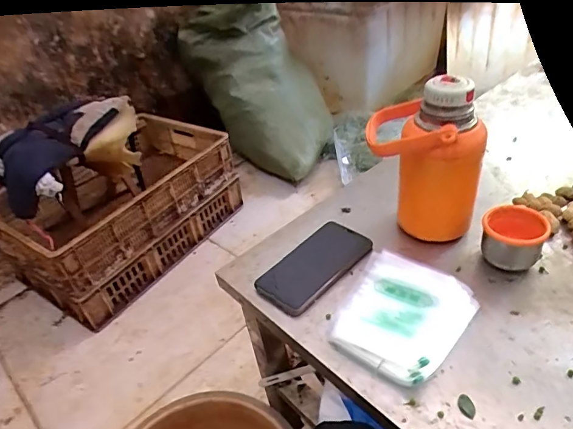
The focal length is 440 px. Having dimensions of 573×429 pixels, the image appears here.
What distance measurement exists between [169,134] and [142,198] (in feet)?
1.743

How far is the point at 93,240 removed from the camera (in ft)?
3.536

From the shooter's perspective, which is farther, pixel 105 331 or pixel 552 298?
pixel 105 331

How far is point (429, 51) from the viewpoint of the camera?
7.102ft

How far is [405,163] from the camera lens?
1.762ft

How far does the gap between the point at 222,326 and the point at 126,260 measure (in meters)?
0.314

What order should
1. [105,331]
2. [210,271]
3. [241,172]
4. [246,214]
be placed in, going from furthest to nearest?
[241,172] → [246,214] → [210,271] → [105,331]

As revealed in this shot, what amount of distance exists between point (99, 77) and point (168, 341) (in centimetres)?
133.5

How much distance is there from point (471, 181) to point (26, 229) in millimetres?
1047

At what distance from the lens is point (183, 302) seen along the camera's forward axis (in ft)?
4.085

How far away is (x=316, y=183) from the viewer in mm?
1663

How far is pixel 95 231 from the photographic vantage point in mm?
1068

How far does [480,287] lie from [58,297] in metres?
1.112

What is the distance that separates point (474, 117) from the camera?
0.513m

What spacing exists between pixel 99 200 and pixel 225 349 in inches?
29.76

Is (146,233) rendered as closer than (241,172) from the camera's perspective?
Yes

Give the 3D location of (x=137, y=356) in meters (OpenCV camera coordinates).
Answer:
(-0.365, 0.350, 1.091)

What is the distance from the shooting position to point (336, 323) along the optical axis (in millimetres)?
489

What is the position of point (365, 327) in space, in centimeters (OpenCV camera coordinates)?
(8.5, 12.1, 47.8)

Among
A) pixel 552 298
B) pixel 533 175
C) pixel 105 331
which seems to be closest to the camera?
pixel 552 298

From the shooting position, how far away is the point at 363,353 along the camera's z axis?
1.461ft

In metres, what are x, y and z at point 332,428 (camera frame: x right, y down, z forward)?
(0.048, 0.222, 0.462)

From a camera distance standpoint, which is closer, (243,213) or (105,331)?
(105,331)
